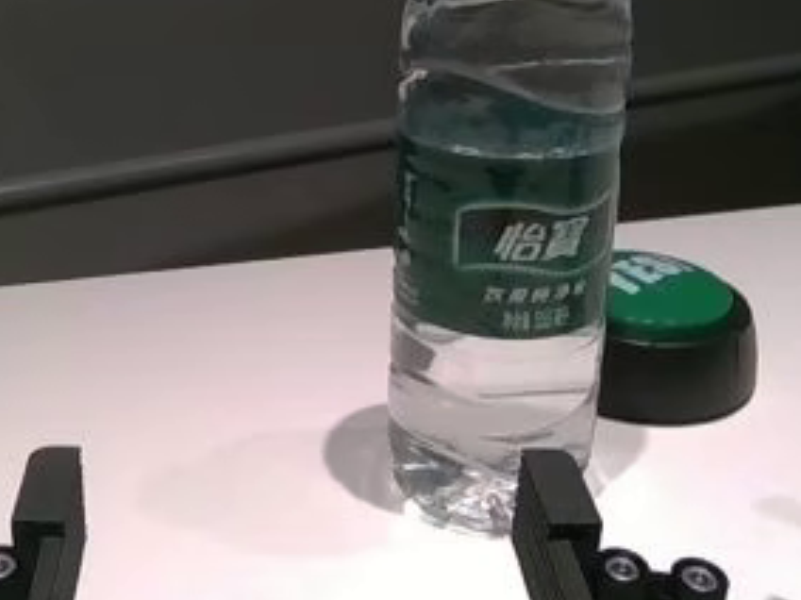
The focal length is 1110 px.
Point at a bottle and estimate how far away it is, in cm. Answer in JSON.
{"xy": [513, 89], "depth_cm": 28.6}
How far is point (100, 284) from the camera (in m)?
0.51
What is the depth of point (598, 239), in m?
0.30
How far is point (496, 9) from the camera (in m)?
0.28
